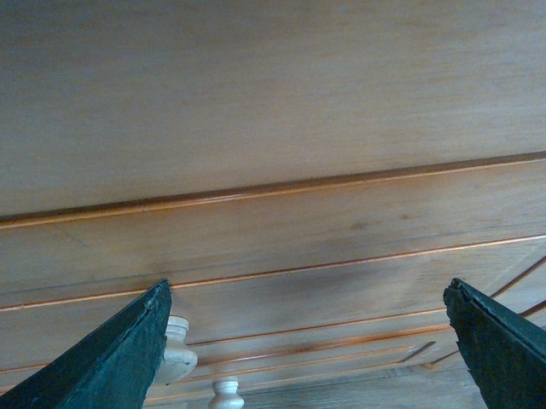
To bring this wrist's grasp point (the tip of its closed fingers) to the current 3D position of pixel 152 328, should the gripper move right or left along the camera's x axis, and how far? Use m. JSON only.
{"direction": "left", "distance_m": 0.039}

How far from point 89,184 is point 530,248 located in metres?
0.132

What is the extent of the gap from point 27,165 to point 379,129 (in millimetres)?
62

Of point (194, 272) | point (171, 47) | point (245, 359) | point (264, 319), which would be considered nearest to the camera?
point (171, 47)

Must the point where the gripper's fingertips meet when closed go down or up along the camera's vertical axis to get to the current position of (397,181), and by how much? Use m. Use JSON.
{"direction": "up", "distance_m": 0.028}

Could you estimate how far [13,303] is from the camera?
0.319 feet

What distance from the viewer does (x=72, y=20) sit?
42 millimetres

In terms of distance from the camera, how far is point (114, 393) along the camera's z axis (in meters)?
0.073

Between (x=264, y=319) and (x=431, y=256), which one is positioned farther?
(x=264, y=319)

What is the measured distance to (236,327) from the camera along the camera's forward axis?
0.143m

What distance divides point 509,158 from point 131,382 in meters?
0.098

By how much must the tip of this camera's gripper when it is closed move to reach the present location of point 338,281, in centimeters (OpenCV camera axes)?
(1.4, 0.2, 1.4)

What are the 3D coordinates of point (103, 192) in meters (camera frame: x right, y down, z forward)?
(-0.033, -0.003, 0.065)

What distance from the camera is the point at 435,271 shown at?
119 millimetres

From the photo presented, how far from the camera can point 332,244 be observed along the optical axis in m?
0.091

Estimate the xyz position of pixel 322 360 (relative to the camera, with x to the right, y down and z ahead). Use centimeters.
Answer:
(3.4, 10.7, 23.8)

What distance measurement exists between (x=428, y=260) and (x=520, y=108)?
6.1 cm

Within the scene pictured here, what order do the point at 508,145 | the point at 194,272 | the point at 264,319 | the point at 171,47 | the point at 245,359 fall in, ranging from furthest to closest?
the point at 245,359
the point at 264,319
the point at 194,272
the point at 508,145
the point at 171,47

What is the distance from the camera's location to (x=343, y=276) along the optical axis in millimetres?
111

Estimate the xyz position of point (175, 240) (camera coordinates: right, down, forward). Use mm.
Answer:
(-23, 8, 81)

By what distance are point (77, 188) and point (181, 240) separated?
0.026 m

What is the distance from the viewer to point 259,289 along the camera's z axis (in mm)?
111

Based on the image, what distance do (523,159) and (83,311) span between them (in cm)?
12.7

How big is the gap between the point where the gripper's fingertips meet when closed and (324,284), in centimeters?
1.7

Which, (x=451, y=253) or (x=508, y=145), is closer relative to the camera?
(x=508, y=145)

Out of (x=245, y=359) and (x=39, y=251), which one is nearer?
(x=39, y=251)

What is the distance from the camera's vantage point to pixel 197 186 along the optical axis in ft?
0.217
